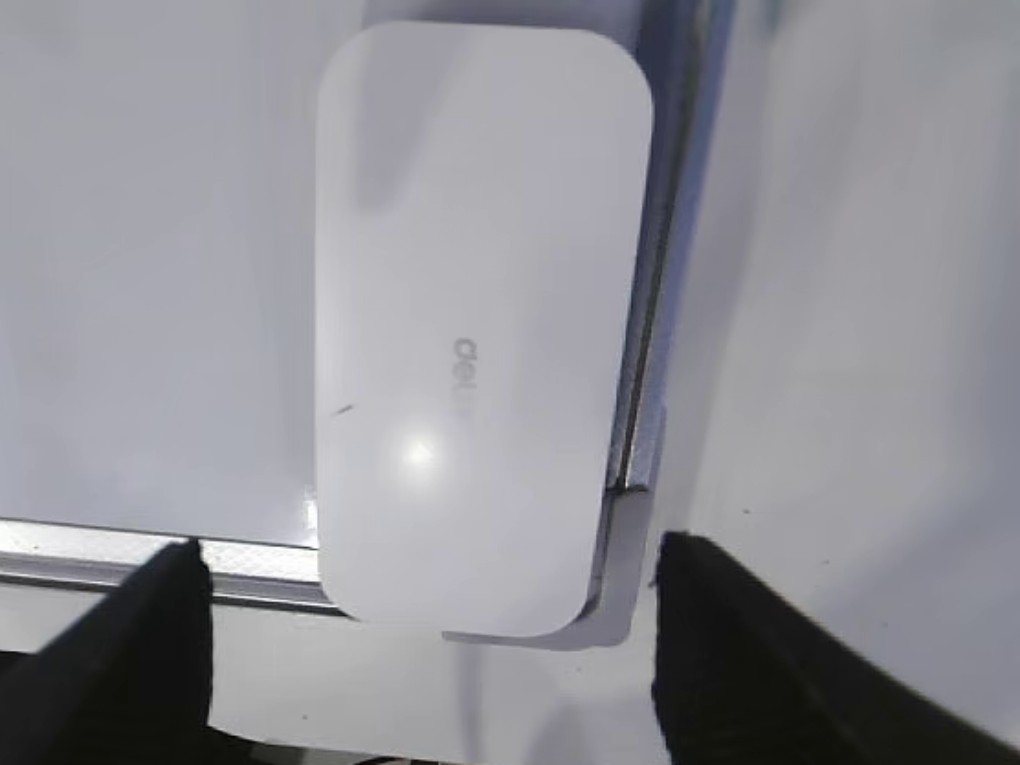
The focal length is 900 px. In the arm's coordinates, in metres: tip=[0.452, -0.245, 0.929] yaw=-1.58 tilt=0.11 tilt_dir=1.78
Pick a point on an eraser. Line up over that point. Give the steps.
Eraser: at (476, 312)
Going straight down, the gripper lands at: (459, 381)
Offset right in the image ~ 0.003 m
Offset up in the image ~ 0.014 m
Image right, in the arm's axes = (cos(yaw), sin(yaw)) = (cos(-1.58), sin(-1.58)) = (-0.009, -1.000)
Image up, in the arm's axes = (-sin(yaw), cos(yaw)) = (1.000, -0.009)
Move = offset right * image right + offset up * image up = 0.003 * (-0.009, -1.000) + 0.014 * (1.000, -0.009) = (0.014, -0.003) m
New position = tip + move = (0.452, -0.245) + (0.014, -0.003) = (0.466, -0.248) m
Distance to move = sqrt(0.014**2 + (-0.003)**2) = 0.014 m
Lined up already (within 0.02 m)? 0.014 < 0.02, so yes
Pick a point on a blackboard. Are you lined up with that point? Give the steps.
Blackboard: at (85, 257)
Going straight down, the gripper lands at: (459, 381)
Offset right in the image ~ -0.092 m
Offset up in the image ~ 0.013 m
Image right, in the arm's axes = (cos(yaw), sin(yaw)) = (cos(-1.58), sin(-1.58)) = (-0.009, -1.000)
Image up, in the arm's axes = (-sin(yaw), cos(yaw)) = (1.000, -0.009)
Move = offset right * image right + offset up * image up = -0.092 * (-0.009, -1.000) + 0.013 * (1.000, -0.009) = (0.014, 0.092) m
New position = tip + move = (0.452, -0.245) + (0.014, 0.092) = (0.466, -0.153) m
Distance to move = sqrt(0.014**2 + 0.092**2) = 0.093 m
Lined up (within 0.02 m)? 0.093 >= 0.02, so no
